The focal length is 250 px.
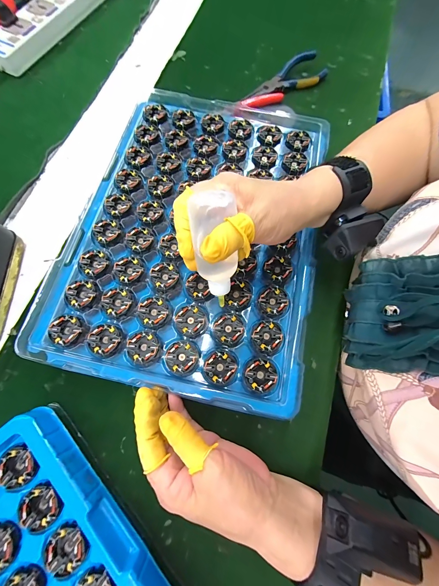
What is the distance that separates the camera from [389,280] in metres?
0.21

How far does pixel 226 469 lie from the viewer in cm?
17.7

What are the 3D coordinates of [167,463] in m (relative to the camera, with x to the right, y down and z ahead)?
(-0.041, 0.135, 0.194)

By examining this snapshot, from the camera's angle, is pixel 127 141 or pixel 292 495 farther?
pixel 127 141

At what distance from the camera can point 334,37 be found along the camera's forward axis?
0.45 metres

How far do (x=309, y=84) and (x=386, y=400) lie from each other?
1.542ft

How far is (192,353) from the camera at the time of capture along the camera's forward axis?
0.795 ft

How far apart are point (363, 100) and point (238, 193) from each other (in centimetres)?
38.5

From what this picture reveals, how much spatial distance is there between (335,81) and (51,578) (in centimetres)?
69.7

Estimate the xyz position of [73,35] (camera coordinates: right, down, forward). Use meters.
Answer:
(-0.253, -0.445, 0.424)

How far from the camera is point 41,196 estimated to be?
33.5 cm

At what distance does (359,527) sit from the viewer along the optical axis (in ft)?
0.51

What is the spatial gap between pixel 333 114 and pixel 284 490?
496 mm

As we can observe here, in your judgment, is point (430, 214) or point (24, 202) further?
point (24, 202)

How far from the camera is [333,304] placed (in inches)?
11.51

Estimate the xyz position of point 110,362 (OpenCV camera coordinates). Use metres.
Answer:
(-0.107, 0.068, 0.239)

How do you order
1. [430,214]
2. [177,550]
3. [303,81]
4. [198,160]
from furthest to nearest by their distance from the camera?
[303,81] > [198,160] > [177,550] > [430,214]

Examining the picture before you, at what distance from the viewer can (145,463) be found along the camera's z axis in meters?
0.19

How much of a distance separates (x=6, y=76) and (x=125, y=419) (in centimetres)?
55.5

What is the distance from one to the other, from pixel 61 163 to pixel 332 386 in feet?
1.50

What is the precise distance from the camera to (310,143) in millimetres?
330

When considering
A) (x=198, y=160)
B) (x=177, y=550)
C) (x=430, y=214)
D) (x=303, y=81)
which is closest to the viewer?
(x=430, y=214)

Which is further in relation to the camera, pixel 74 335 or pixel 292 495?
pixel 74 335
